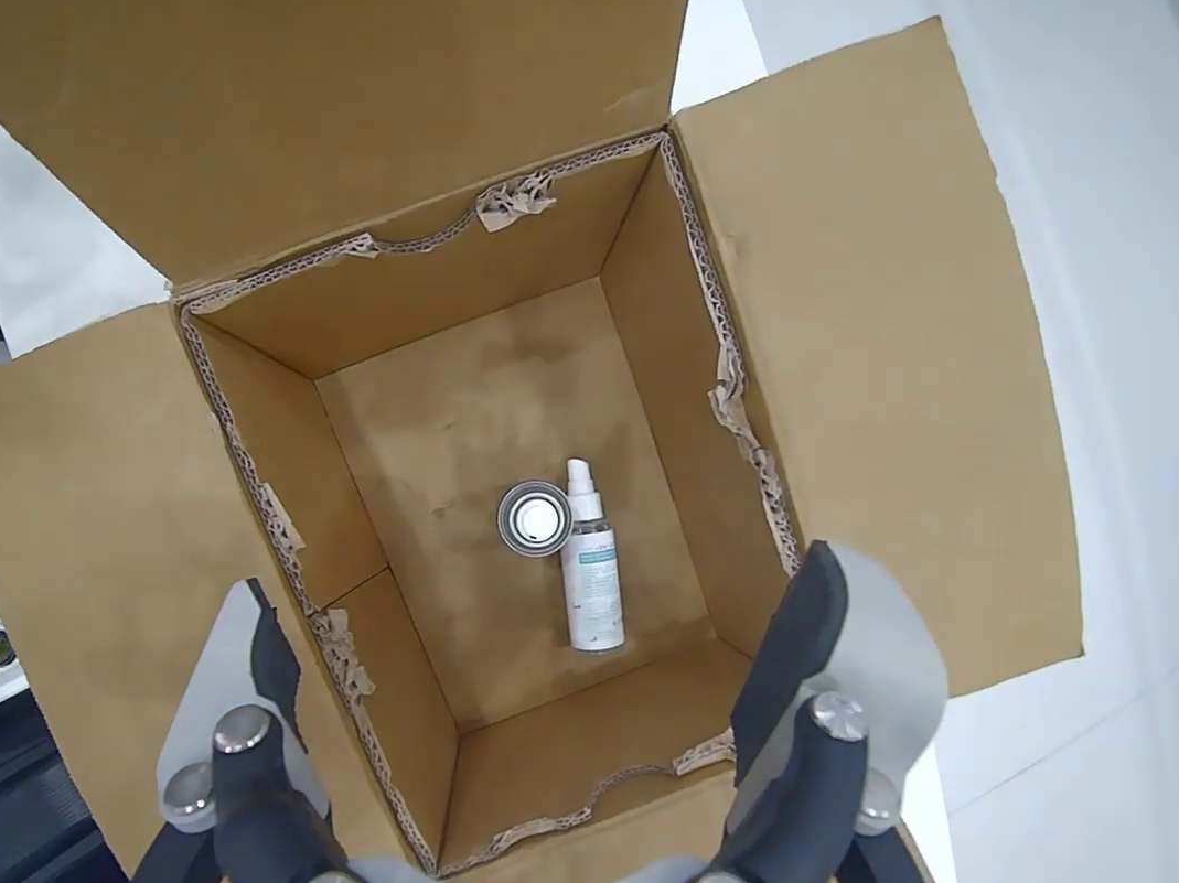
Depth to the upright can at <532, 519>, please. I need it in cm.
Around 36.0cm.
Calculate the distance from the spray bottle at <595, 579> to the upright can at <532, 519>. I need it in cm.
Somewhere around 5.8cm.
Would you mind estimating how wide the upright can at <532, 519> is? I need it in cm.
roughly 4.9cm
